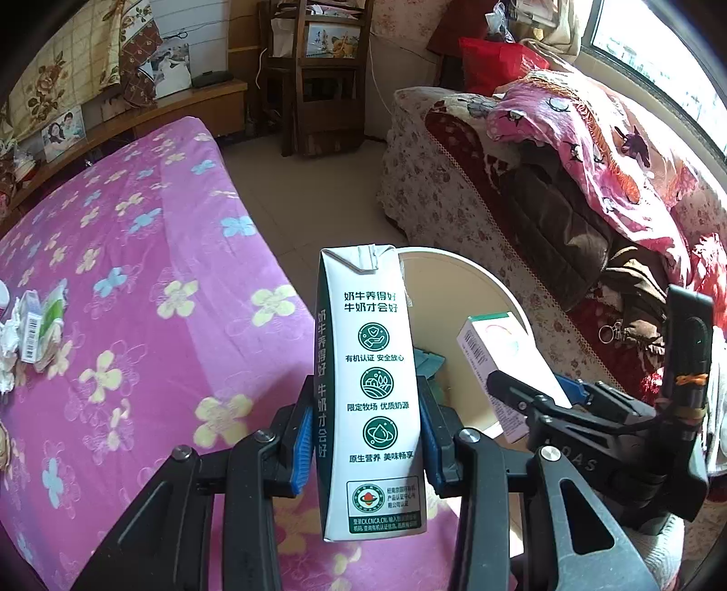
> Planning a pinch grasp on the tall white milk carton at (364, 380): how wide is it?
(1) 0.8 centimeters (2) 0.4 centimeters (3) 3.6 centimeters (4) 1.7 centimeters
(3)
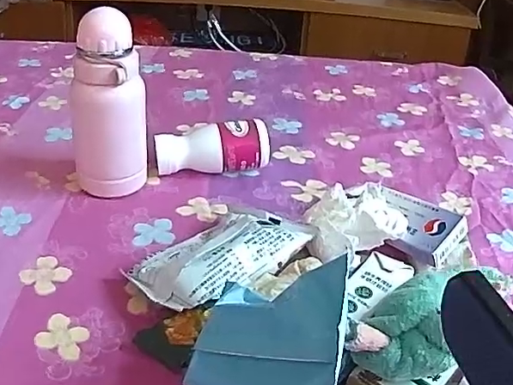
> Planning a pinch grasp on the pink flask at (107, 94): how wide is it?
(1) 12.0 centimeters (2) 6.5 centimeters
(2)
